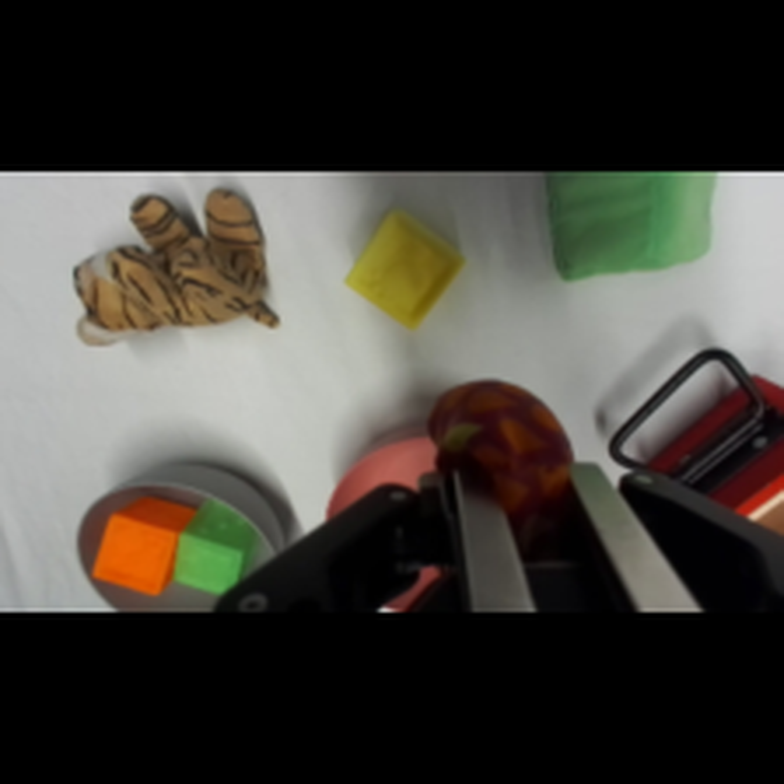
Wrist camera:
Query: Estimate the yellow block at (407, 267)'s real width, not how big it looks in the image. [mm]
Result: 52 mm.
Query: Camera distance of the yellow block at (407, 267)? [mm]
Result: 265 mm.
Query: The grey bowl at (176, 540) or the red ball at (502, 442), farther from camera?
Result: The grey bowl.
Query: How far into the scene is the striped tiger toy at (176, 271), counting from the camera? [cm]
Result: 24.0 cm.
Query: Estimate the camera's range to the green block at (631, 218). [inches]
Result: 9.9 in.
